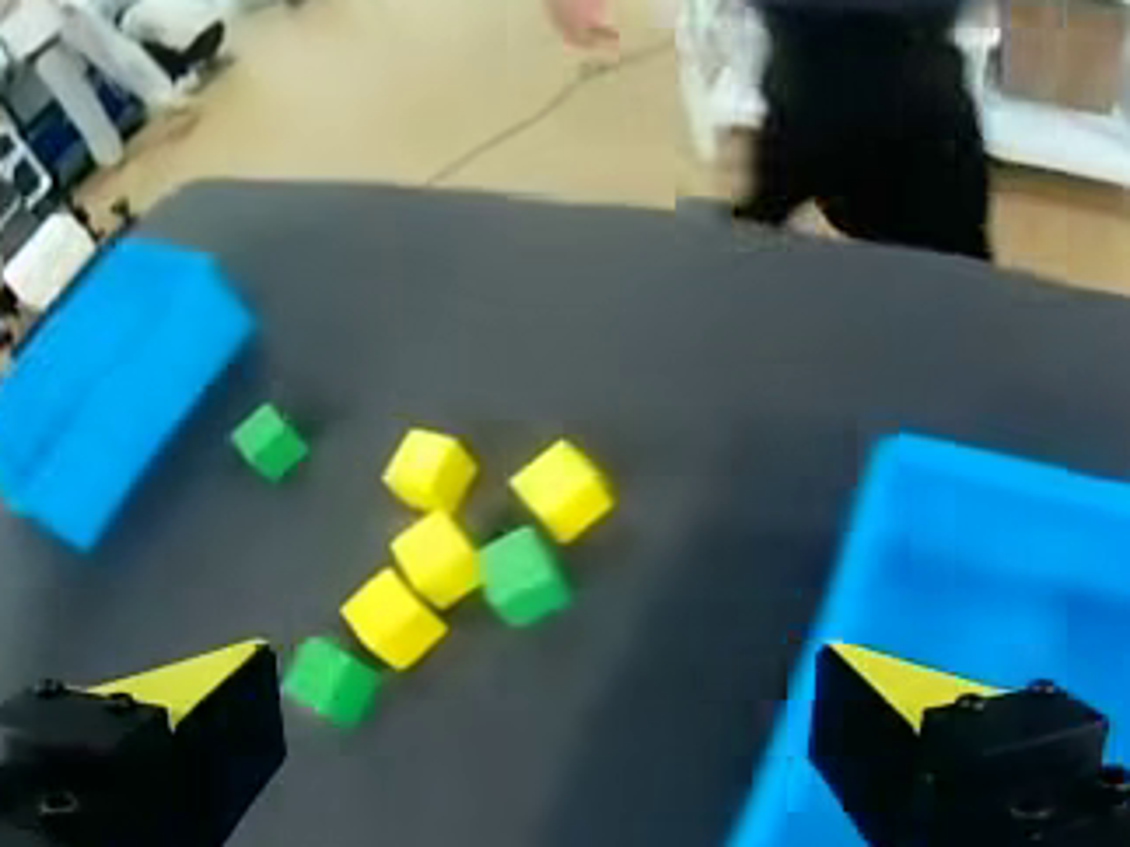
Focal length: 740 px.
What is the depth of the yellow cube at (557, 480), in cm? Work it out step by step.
Actual size ~ 3.9 cm
Edge pixels: (539, 456), (589, 524)
Apparent size = sqrt((589 - 539)**2 + (524 - 456)**2) = 84 px
Depth = focal length * actual size / apparent size = 740 * 3.9 / 84 = 34.4 cm
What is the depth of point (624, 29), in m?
2.187
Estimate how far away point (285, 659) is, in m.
0.351
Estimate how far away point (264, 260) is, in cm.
58.5
